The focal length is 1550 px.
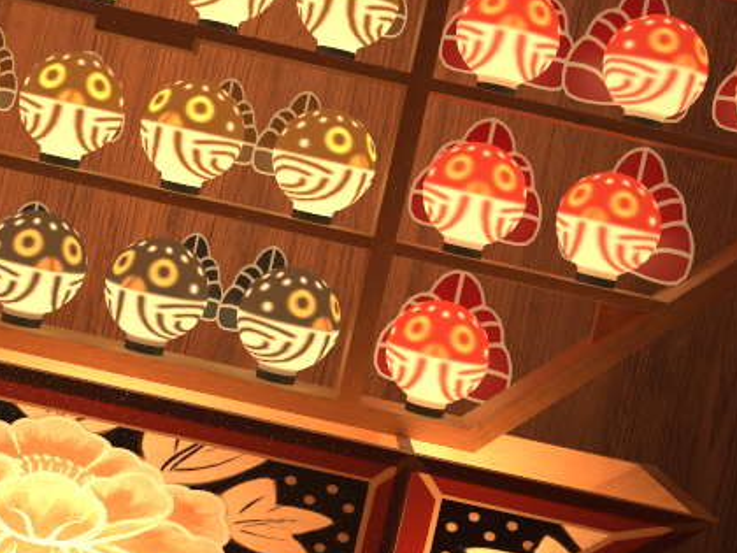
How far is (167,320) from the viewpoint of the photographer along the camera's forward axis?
203 cm

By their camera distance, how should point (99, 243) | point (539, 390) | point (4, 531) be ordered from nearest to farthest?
1. point (4, 531)
2. point (539, 390)
3. point (99, 243)

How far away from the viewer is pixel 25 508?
1914mm

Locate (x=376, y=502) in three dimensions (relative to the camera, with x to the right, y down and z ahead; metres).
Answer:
(0.01, 0.28, 1.93)

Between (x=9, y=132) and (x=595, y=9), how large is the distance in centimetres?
102

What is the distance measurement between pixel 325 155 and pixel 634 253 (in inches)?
16.8

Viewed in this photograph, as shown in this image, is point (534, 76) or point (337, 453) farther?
point (534, 76)

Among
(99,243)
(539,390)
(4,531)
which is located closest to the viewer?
(4,531)

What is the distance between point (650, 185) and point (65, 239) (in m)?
0.80

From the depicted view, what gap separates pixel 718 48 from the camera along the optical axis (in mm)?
2661

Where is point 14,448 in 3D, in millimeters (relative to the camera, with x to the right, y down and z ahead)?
(-434, 210, 1909)

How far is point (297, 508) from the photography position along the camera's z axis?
1928 millimetres

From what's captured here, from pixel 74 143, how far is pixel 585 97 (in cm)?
70

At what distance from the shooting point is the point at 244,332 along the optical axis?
6.75ft

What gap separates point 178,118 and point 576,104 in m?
0.90

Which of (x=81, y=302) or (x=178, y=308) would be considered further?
(x=81, y=302)

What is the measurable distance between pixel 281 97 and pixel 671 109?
2.63 ft

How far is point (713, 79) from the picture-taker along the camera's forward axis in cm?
266

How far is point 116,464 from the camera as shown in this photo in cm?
191

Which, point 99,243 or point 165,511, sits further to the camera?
point 99,243

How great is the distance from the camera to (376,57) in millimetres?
2637

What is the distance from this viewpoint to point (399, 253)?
80.2 inches

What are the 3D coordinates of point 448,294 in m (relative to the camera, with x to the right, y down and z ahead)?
(0.11, 0.02, 2.17)
